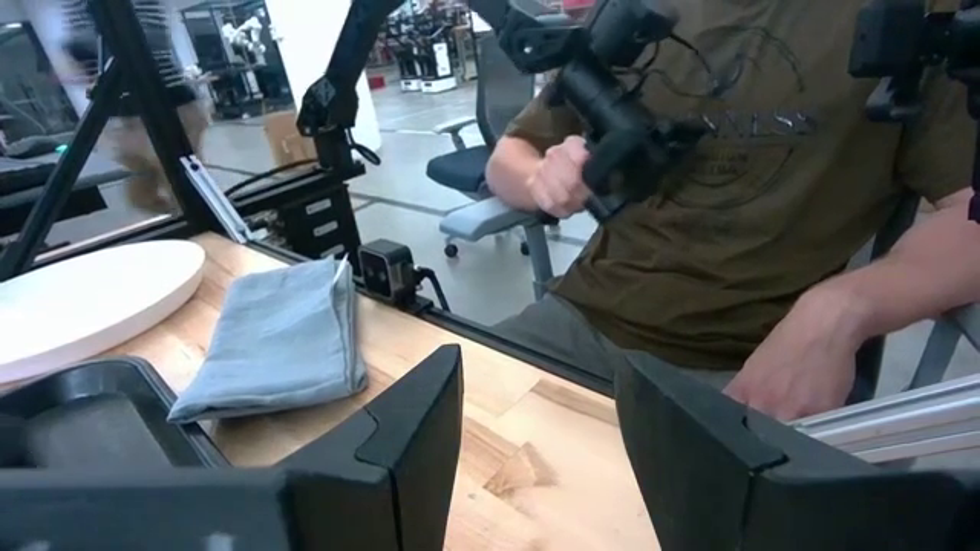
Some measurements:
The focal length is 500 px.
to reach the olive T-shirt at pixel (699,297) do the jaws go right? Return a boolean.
True
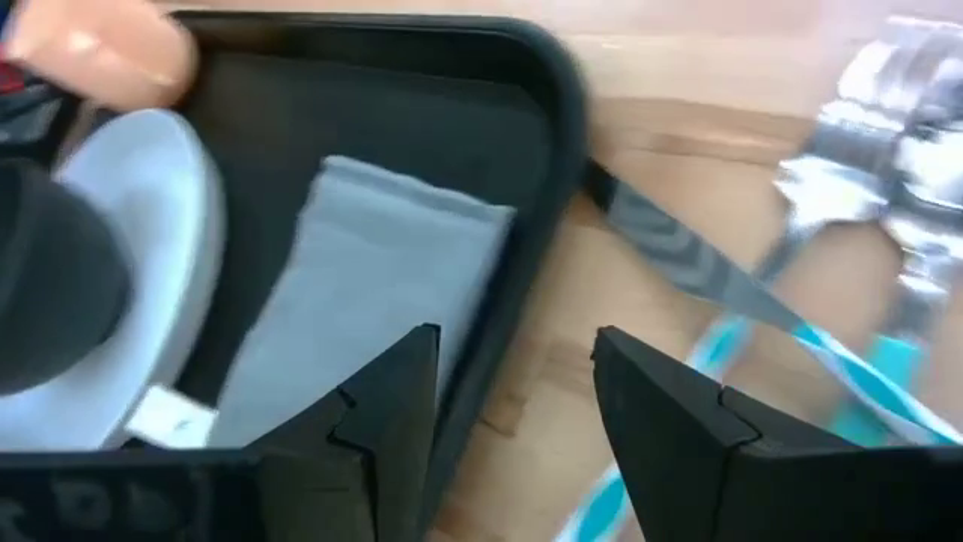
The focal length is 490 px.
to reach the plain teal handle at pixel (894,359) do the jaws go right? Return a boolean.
True
